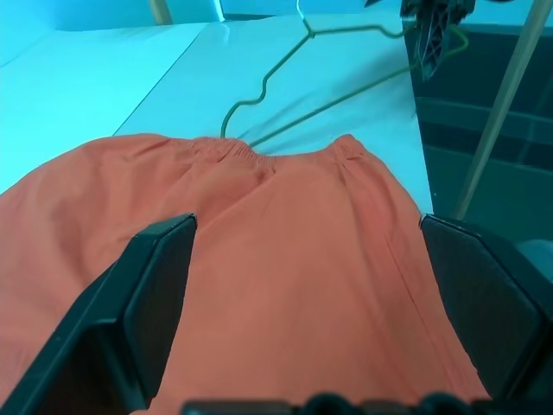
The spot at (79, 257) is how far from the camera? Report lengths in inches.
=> 11.6 inches.
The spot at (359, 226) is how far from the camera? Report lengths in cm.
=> 28.0 centimetres.
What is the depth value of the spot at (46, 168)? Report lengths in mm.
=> 365 millimetres.
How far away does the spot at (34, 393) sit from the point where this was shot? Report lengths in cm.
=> 5.3 centimetres.
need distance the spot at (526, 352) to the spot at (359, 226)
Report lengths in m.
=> 0.218 metres.
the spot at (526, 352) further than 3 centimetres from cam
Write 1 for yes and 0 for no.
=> 1
